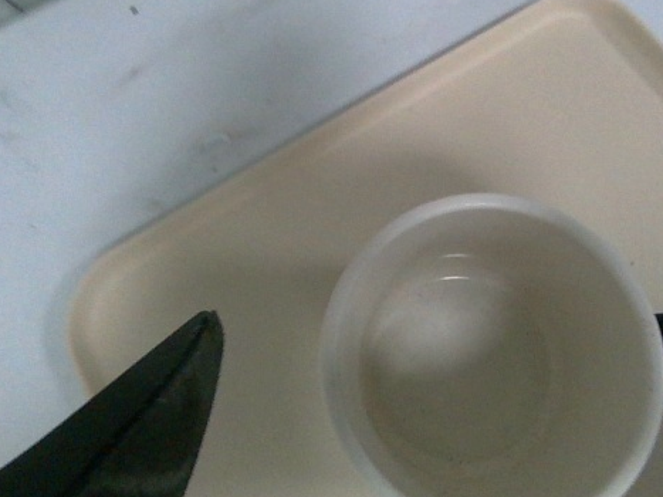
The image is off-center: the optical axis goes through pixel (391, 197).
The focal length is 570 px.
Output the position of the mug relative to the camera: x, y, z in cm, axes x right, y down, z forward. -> (4.2, 6.8, 23.6)
